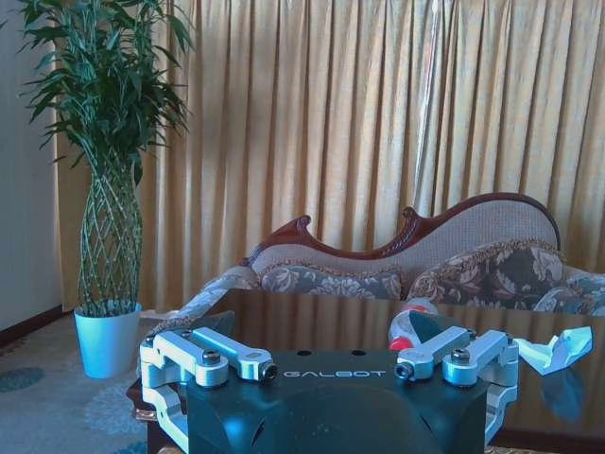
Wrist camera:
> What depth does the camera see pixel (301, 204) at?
2.60 metres
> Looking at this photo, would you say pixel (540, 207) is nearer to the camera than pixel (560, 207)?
yes
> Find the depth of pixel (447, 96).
2.45 metres
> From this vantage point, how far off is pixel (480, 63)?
2.43 metres
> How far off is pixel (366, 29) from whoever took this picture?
2.42 metres
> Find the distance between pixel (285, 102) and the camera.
2.51 metres
